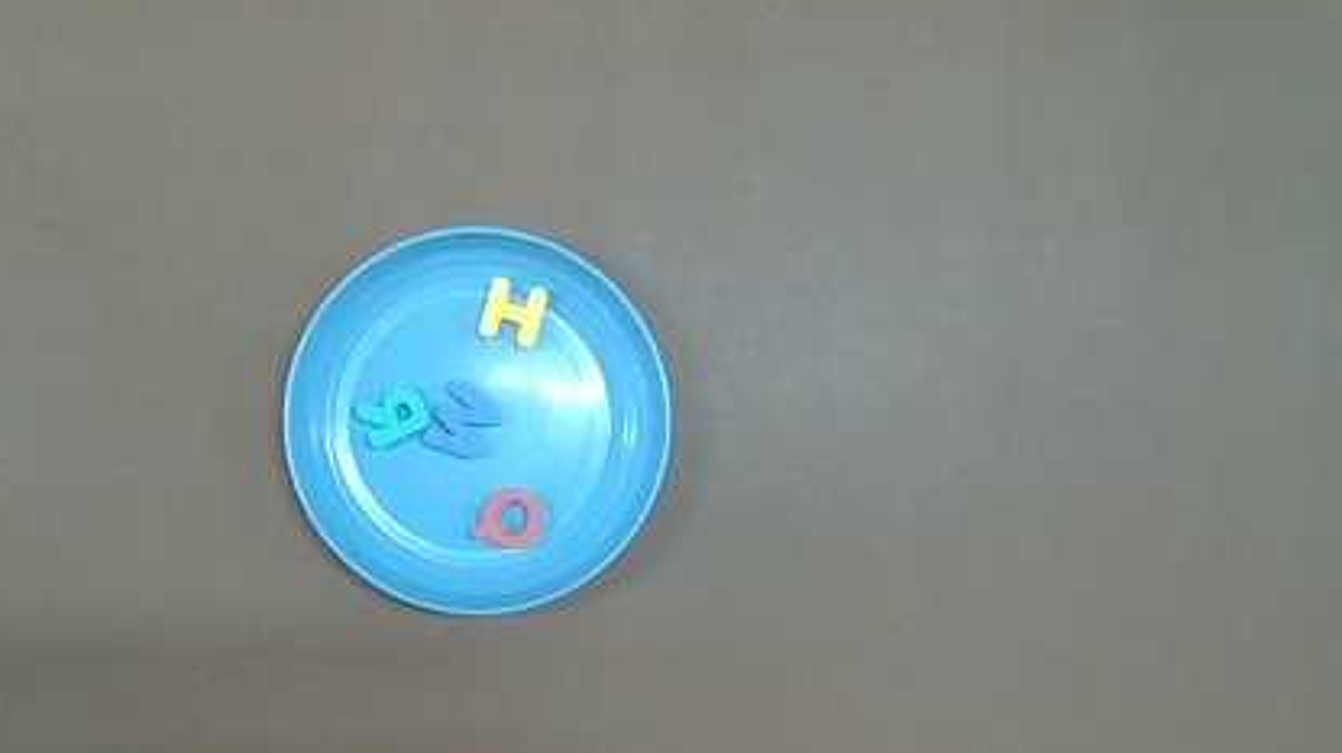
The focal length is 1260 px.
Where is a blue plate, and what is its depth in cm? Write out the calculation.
Pixel: (476, 382)
Edge pixels: (286, 421), (671, 421)
Apparent size = 671 - 286 = 385 px
Real size ≈ 19.7 cm
Distance from the camera = focal length · real size / apparent size = 1260 · 19.7 / 385 = 64.5 cm
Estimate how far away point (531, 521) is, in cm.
66.0
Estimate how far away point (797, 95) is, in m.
0.652
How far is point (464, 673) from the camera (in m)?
0.672
